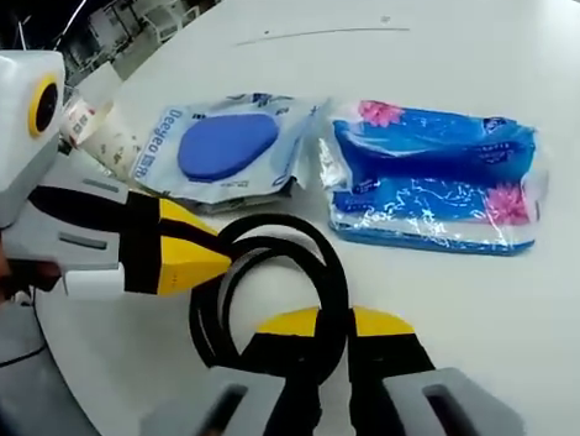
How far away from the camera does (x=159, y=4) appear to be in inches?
76.75

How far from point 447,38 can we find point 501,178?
226 millimetres

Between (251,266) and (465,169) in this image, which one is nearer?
(465,169)

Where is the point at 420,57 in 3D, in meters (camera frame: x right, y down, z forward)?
(0.135, -0.171, 0.213)

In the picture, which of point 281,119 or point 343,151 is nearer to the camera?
point 343,151

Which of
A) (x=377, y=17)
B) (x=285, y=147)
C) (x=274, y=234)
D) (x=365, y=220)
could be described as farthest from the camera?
(x=377, y=17)

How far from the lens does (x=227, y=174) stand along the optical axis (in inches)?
8.08

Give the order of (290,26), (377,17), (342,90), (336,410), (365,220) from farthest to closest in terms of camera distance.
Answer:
(290,26) → (377,17) → (342,90) → (365,220) → (336,410)

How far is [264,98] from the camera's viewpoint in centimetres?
24.2

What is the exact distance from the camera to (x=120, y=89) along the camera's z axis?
0.56 meters

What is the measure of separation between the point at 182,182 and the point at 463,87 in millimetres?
275

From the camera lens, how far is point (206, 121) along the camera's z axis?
0.25m

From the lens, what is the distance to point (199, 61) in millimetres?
401

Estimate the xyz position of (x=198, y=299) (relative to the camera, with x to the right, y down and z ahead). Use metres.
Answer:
(-0.061, 0.054, 0.158)

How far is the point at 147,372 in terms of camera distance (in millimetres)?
155

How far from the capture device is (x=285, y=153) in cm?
18.9

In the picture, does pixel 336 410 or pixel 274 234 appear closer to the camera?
pixel 336 410

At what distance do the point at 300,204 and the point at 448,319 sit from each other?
11.9 cm

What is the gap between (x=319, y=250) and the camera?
0.514ft

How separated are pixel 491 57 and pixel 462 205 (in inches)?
8.48

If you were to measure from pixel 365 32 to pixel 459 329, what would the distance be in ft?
1.14

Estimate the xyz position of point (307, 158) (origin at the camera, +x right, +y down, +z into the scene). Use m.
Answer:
(0.011, -0.036, 0.156)

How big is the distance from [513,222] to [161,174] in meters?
0.30
